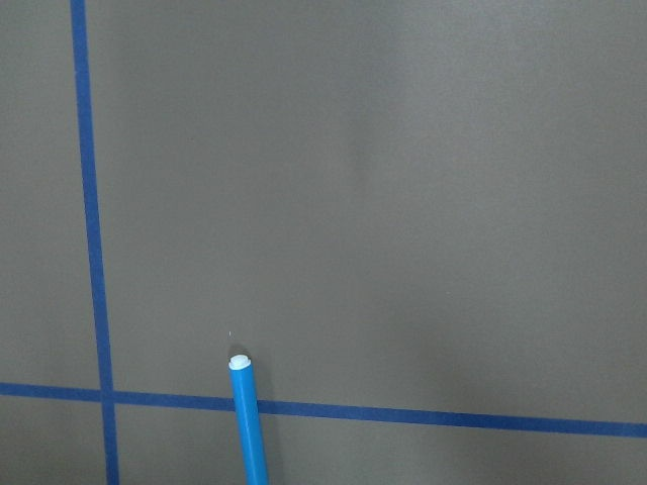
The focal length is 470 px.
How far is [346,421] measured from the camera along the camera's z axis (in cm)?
32.6

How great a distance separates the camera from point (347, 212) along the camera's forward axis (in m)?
0.303

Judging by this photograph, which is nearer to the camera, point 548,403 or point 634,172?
point 634,172

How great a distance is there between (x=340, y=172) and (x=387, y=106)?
50mm

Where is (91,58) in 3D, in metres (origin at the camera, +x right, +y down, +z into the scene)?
(-0.153, -0.121, 0.307)

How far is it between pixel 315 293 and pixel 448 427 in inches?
5.09

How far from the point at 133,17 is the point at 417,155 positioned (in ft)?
0.663

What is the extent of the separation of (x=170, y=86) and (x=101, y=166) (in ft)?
0.239

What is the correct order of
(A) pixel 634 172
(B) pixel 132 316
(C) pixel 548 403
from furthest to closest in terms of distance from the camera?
(B) pixel 132 316 → (C) pixel 548 403 → (A) pixel 634 172

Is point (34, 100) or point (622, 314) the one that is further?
point (34, 100)

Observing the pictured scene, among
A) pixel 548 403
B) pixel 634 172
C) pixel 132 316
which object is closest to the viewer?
pixel 634 172

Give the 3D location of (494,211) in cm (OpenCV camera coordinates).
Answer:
(10.7, -1.8, 29.3)

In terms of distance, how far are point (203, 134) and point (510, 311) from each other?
230mm

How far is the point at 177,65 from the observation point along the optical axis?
11.87 inches

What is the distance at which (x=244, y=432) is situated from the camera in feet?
1.055

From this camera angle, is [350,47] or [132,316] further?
[132,316]

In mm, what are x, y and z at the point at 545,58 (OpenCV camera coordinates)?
(132, -109, 277)

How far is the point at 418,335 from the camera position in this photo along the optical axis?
12.23 inches

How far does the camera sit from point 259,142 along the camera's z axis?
0.303 meters

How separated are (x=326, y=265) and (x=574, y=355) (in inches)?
6.74

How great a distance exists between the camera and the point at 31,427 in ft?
1.162

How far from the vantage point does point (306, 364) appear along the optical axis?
0.322 m

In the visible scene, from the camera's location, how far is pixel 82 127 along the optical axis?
1.033ft
